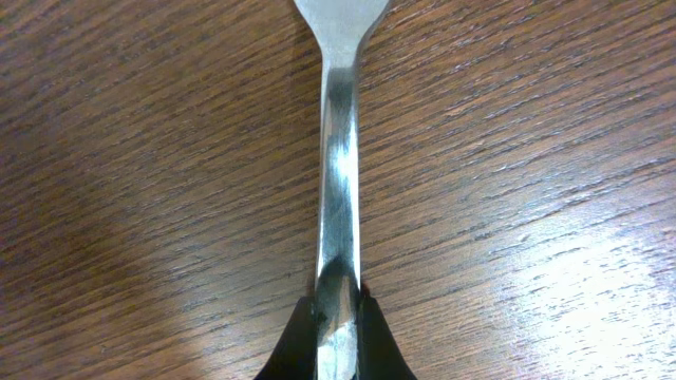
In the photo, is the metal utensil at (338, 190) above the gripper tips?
Yes.
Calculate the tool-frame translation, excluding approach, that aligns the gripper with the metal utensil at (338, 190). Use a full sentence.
Before approaching the metal utensil at (338, 190), the arm must first move 0.0in right and 1.4in up.
